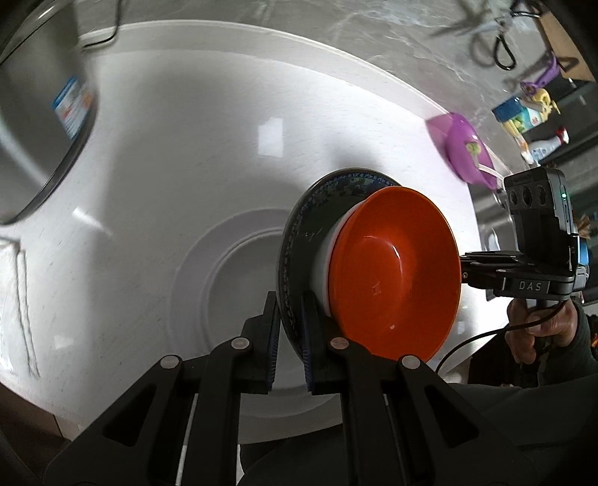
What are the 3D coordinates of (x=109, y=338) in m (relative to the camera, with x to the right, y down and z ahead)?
(-0.199, 0.103, 0.174)

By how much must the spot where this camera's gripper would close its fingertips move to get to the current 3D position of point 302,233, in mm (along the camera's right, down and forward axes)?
(6, -41, 8)

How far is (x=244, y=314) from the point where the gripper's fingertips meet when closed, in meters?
0.12

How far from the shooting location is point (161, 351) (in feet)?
0.64

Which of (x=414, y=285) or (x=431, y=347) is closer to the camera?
(x=431, y=347)

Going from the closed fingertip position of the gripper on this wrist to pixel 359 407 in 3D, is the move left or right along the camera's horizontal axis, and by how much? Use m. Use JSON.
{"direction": "right", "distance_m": 0.018}

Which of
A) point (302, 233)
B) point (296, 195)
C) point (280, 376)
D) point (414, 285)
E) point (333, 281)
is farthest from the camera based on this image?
point (296, 195)

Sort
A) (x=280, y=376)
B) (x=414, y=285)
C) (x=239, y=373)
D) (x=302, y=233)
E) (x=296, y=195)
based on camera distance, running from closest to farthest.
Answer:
(x=239, y=373) → (x=302, y=233) → (x=414, y=285) → (x=280, y=376) → (x=296, y=195)

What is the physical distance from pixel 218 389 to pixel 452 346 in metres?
0.51

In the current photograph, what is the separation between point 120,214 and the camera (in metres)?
0.20

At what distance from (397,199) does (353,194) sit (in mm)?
33

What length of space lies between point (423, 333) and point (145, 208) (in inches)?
11.29

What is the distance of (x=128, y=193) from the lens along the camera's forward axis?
20.4cm

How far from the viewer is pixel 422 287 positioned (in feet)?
0.54

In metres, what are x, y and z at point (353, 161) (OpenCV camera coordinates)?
(0.089, -0.121, 0.318)

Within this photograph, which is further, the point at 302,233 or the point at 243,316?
the point at 243,316

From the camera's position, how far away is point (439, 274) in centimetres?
15.9

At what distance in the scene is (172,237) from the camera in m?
0.22

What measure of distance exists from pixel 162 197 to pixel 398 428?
0.882 feet

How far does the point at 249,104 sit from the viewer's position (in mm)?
272

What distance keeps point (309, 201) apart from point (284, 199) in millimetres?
134

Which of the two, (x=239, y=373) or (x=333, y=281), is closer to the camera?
(x=239, y=373)

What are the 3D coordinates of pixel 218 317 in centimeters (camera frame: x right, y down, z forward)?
(-7.9, 7.8, 22.4)

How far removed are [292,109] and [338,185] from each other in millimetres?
214

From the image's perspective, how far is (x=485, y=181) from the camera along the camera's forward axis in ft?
1.25

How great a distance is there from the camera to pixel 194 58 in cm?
25.1

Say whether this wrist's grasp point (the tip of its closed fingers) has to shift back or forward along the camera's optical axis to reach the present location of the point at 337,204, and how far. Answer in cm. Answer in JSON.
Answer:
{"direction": "forward", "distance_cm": 2.4}
